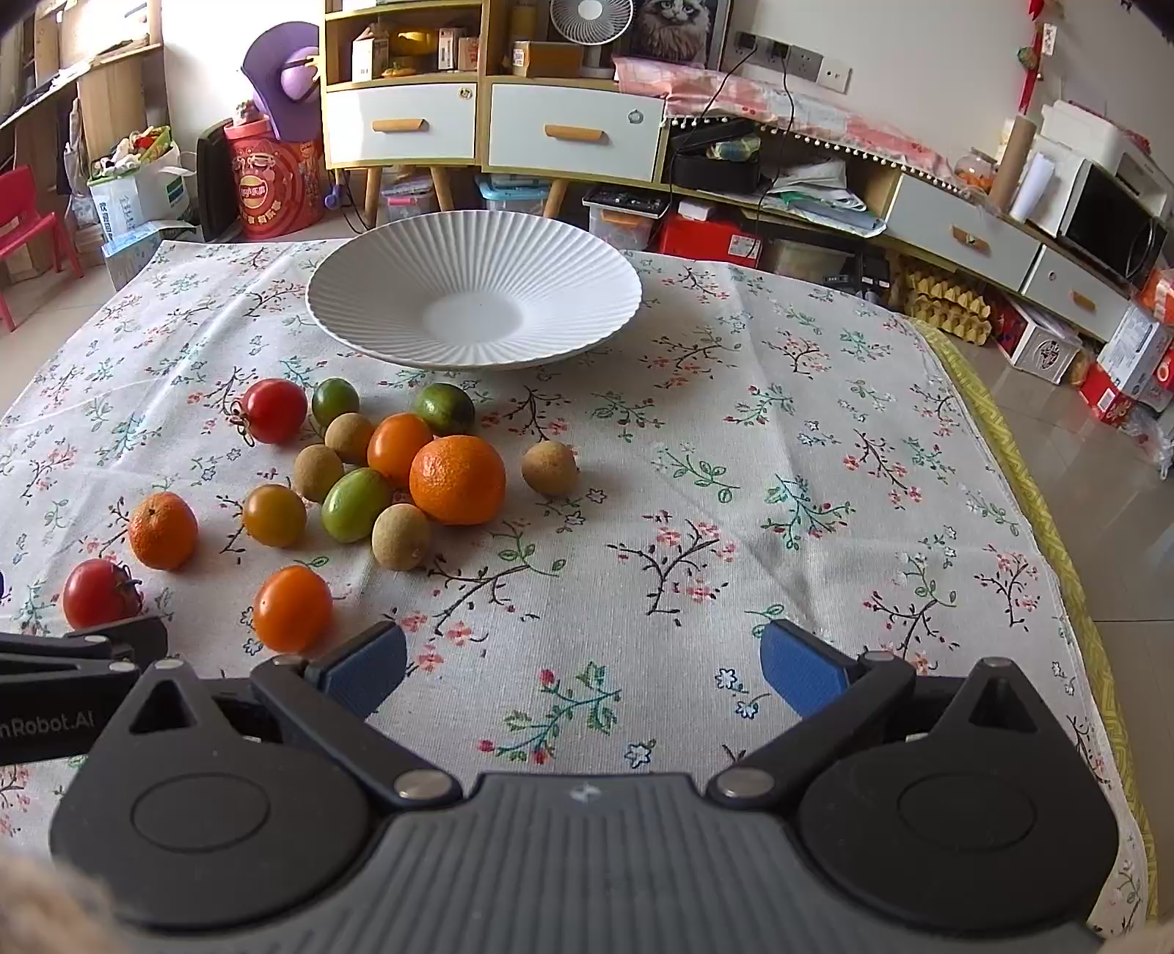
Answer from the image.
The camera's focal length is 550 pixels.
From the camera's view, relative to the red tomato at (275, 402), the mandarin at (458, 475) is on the right.
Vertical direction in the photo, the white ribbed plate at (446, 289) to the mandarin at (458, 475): down.
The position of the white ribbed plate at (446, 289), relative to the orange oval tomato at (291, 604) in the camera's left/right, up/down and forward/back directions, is 0.013 m to the right, 0.186 m up and 0.175 m forward.
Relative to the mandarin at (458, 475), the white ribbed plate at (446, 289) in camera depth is farther.
